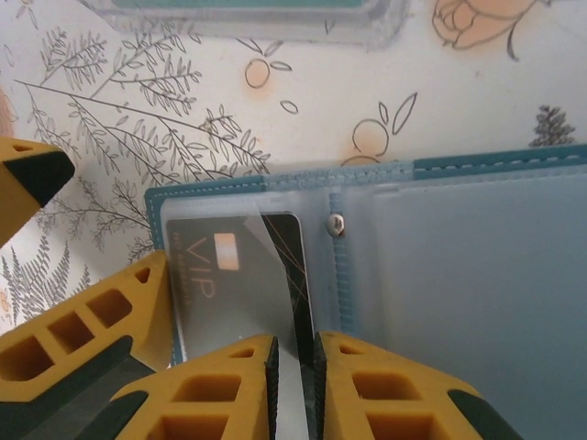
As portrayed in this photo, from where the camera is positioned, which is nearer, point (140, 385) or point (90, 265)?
point (140, 385)

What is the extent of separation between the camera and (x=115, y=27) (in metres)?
0.132

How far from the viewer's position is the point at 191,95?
0.119m

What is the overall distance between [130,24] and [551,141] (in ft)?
0.440

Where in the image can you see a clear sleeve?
[275,247]

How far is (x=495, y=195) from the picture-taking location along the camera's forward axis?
0.079 metres

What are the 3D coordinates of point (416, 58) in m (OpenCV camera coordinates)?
(0.028, -0.037, 0.082)

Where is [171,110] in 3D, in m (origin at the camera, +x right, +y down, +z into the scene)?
(-0.043, -0.038, 0.125)

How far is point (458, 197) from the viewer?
83mm

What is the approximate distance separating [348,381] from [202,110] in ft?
0.304

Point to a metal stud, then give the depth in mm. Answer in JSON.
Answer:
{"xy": [337, 224], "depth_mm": 98}

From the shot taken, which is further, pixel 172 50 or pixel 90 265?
pixel 90 265

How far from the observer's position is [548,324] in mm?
78

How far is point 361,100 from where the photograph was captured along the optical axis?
0.090 meters

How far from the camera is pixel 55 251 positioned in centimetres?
19.1

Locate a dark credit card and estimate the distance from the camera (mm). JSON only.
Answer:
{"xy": [229, 275], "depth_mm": 116}

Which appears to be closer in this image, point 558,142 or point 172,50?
point 558,142

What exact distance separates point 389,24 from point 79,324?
0.115 m

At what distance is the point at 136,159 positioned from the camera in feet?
0.461

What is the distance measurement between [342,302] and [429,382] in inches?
1.48
